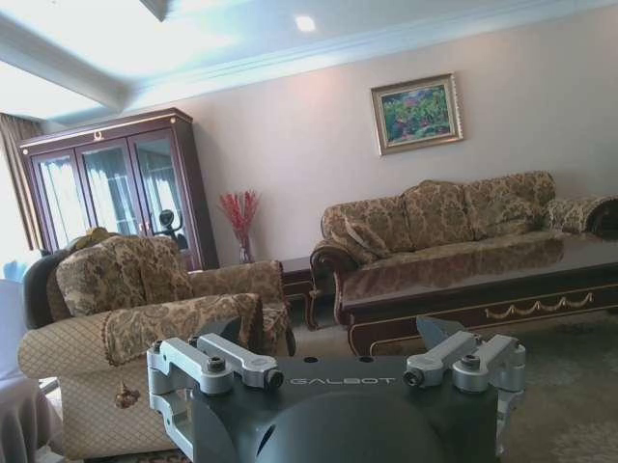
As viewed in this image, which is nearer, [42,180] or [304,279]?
[304,279]

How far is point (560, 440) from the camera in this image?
1.317 m

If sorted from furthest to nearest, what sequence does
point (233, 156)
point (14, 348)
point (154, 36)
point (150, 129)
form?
point (233, 156), point (150, 129), point (154, 36), point (14, 348)

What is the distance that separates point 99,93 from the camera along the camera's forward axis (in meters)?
3.438

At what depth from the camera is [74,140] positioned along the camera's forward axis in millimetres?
3401

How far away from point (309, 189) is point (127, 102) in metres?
2.025

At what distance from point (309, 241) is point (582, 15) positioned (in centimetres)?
321.1

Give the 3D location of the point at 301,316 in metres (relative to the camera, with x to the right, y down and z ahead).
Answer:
(-0.082, 0.721, 3.435)

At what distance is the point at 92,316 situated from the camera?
1.540 meters

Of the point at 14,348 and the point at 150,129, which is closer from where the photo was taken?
the point at 14,348

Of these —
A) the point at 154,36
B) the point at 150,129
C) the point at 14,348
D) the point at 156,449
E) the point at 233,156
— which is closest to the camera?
the point at 156,449

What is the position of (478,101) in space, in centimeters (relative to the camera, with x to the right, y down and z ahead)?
(156.2, -126.3, 352.3)

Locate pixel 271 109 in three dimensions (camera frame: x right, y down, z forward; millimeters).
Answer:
(-378, -1239, 3684)

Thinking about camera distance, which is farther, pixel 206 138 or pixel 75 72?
pixel 206 138

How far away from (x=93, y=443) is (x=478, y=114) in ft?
12.288

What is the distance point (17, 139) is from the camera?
11.408 feet

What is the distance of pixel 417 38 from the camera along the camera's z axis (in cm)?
351.6

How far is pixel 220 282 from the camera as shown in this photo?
92.99 inches

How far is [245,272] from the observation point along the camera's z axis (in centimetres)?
236.2

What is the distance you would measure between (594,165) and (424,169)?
1528 mm

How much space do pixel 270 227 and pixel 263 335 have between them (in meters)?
2.114

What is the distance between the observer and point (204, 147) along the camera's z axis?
12.340 feet

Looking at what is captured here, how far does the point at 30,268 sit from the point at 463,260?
83.01 inches
